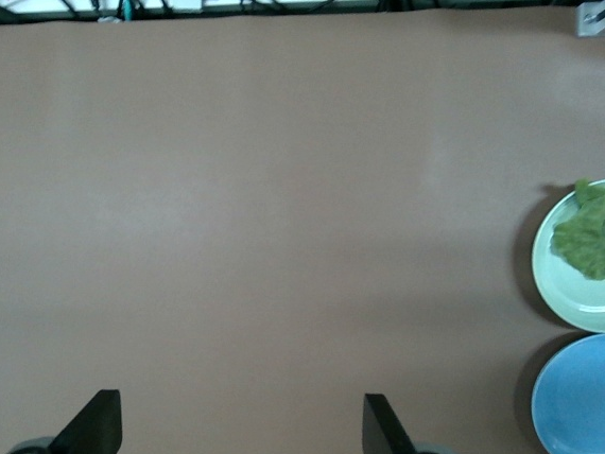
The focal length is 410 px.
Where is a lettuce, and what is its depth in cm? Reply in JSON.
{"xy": [583, 234], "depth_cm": 53.0}
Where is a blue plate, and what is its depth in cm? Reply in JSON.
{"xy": [575, 408], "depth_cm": 54.7}
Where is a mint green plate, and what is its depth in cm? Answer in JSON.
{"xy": [554, 278], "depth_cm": 54.0}
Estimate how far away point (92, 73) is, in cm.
56.6
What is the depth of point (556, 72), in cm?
53.2
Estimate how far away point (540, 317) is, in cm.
55.4
